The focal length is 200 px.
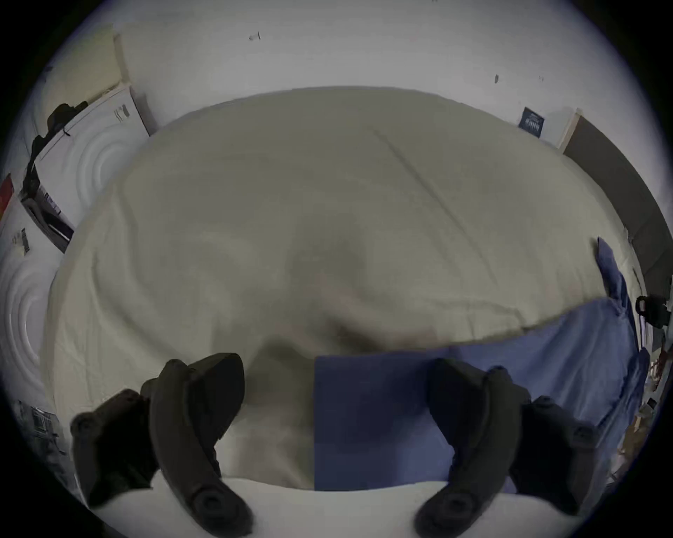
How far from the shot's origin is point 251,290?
117 millimetres

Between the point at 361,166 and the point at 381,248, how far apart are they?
0.10 metres

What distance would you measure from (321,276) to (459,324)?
0.09 meters

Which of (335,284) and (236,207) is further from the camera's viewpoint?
(236,207)

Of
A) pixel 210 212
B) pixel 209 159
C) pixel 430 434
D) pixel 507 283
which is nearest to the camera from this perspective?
pixel 430 434

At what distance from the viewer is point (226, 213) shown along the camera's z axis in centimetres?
15.3

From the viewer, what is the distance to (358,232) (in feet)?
0.45

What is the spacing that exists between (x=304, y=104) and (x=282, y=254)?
0.40 m

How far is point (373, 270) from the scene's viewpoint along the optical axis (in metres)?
0.12

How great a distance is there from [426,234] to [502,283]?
0.07 m

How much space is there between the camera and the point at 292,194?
160mm

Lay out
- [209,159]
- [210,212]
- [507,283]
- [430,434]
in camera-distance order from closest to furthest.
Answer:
[430,434]
[507,283]
[210,212]
[209,159]

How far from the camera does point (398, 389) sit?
3.33 inches

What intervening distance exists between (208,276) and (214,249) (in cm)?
2.4

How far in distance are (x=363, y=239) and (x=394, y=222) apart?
30 millimetres

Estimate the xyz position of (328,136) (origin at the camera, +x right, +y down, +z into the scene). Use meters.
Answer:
(-0.011, -0.172, 0.220)

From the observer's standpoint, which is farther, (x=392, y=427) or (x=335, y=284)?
(x=335, y=284)

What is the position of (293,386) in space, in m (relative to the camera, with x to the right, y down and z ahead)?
(-0.023, 0.061, 0.091)

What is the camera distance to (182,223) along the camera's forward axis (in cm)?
15.2

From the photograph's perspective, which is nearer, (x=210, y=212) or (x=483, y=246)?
(x=483, y=246)

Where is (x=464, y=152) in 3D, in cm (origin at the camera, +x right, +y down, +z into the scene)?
(18.4, -17.0, 21.5)

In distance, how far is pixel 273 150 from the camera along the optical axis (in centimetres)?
20.7

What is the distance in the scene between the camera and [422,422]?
77 millimetres
